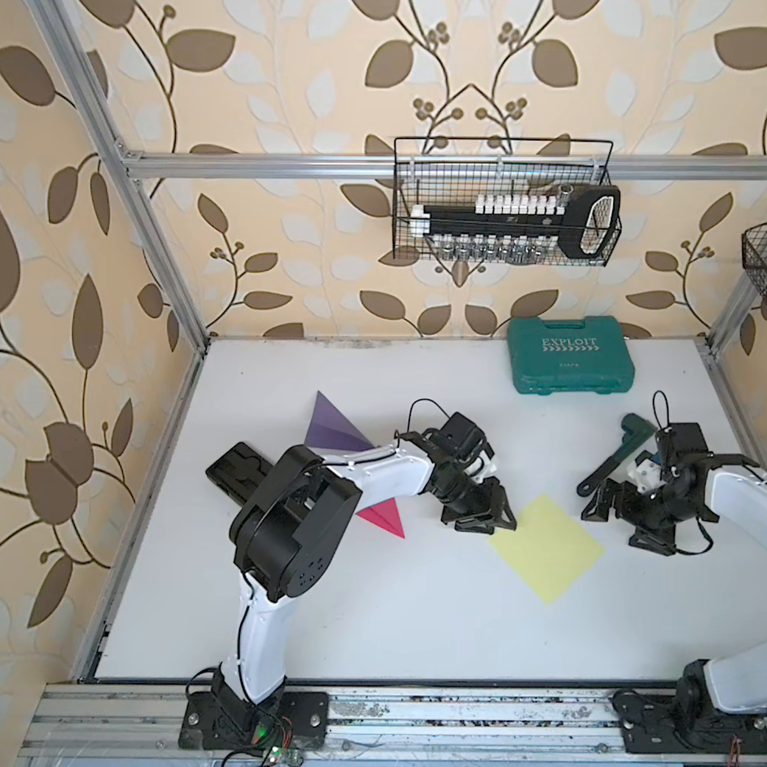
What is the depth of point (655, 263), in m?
1.107
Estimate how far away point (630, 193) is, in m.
0.991
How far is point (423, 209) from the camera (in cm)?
84.5
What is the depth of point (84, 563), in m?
0.871
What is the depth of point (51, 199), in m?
0.794
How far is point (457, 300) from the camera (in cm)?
119.2
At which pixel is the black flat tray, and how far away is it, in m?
(239, 464), 1.008 m
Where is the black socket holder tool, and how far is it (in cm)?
(583, 221), 86.1 cm
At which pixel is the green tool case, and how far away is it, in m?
(589, 355), 1.143 m
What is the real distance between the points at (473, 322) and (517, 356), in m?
0.155
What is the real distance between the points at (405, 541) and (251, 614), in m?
0.384
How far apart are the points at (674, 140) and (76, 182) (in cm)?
98.5
